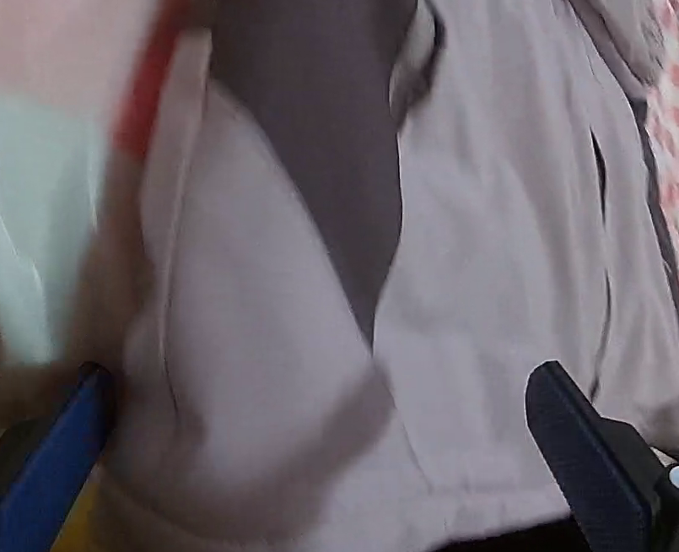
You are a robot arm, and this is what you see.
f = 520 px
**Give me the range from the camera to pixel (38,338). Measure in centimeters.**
Along the camera's viewing axis, pixel (38,338) is 10.1cm out.

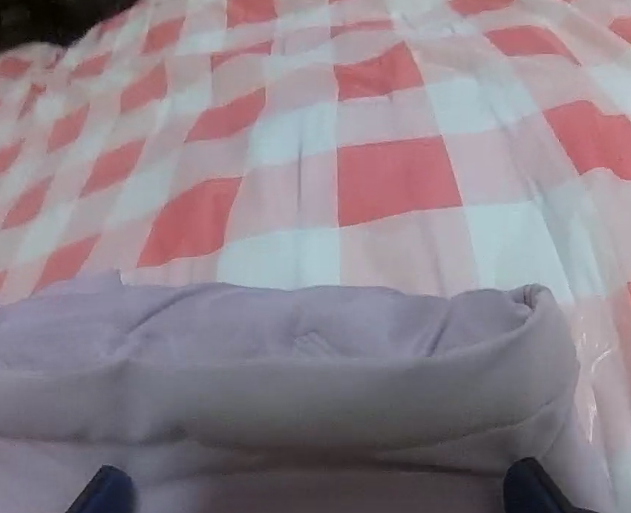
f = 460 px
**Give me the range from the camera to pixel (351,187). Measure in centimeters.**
Along the camera's viewing axis, pixel (351,187) is 21.4cm out.

